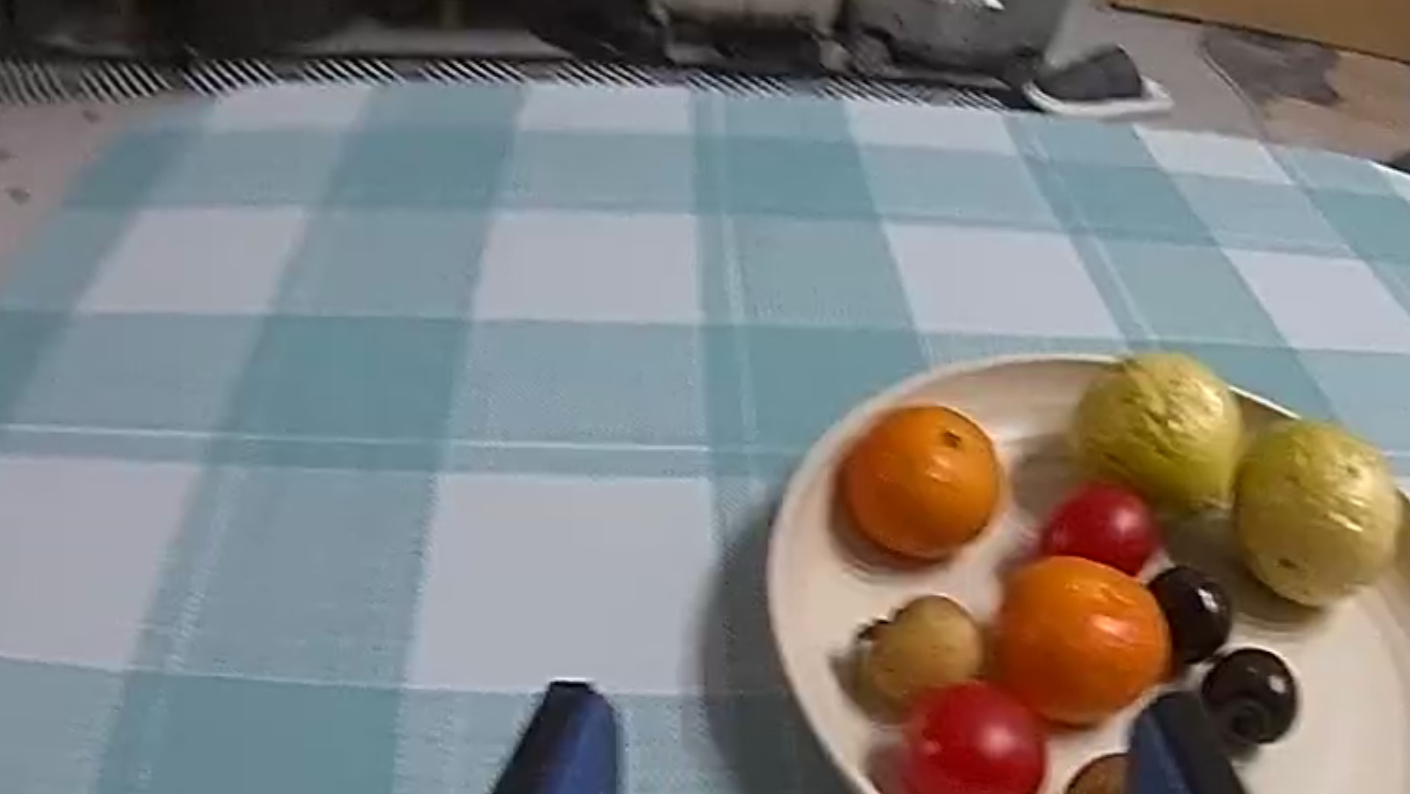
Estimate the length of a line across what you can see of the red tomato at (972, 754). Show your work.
Real span ≈ 3.2 cm
Endpoints: (901, 754), (1045, 754)
Apparent span = 1045 - 901 = 144 px
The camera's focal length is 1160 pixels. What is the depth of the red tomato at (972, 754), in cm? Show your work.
Depth = focal length * real span / apparent span = 1160 * 3.2 / 144 = 25.8 cm
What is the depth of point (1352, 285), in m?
0.495
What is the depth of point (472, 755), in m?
0.246
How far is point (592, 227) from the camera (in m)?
0.431
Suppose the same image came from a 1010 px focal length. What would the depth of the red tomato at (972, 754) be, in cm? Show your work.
Depth = focal length * real span / apparent span = 1010 * 3.2 / 144 = 22.4 cm
